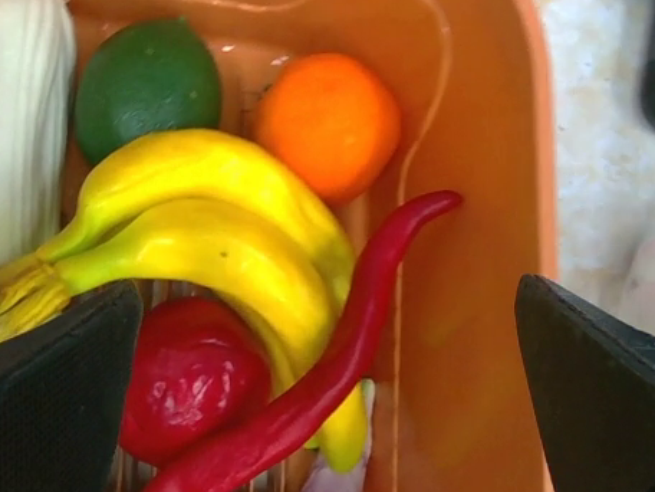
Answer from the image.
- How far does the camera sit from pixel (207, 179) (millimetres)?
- 246mm
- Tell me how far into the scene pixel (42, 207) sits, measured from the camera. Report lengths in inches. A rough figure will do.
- 10in
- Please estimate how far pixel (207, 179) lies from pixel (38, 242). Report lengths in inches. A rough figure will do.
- 3in
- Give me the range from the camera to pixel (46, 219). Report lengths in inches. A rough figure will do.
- 11in
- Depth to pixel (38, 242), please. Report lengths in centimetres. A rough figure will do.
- 26cm
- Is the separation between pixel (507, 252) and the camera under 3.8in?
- no
